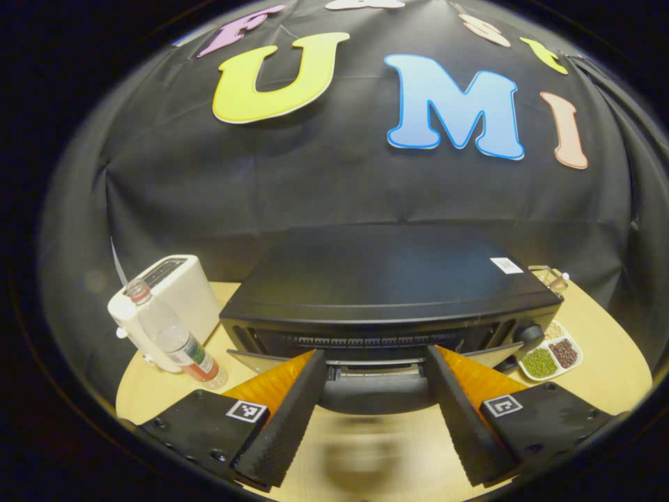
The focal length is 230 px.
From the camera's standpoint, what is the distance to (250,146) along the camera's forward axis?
1.385ft

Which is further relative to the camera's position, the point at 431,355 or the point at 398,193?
the point at 398,193

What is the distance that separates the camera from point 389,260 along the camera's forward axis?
247 millimetres

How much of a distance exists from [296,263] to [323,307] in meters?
0.094

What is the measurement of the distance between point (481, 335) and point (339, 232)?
0.840 feet

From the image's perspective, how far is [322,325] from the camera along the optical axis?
0.539ft

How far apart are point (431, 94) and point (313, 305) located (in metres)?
0.517

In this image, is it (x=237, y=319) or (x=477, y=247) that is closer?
(x=237, y=319)

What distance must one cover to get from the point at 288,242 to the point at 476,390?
0.305 m

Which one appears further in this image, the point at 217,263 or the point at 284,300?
the point at 217,263

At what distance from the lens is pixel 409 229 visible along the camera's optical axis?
337mm

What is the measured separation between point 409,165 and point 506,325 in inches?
15.43

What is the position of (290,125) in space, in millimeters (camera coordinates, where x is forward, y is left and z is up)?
(398, 105, 301)

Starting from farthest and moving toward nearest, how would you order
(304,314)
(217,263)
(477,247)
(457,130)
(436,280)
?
(217,263), (457,130), (477,247), (436,280), (304,314)

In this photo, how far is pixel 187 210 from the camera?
1.653ft

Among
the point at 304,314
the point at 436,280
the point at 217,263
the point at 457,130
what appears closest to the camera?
the point at 304,314

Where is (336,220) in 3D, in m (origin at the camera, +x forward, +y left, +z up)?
(0.491, -0.003, 0.076)

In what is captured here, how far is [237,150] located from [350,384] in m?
0.524

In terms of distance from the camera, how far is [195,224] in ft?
1.714

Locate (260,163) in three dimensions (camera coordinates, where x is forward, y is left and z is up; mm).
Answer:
(440, 169, 217)

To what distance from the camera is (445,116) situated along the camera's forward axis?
357 mm

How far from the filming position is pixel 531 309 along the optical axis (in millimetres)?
136

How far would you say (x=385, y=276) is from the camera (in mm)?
217
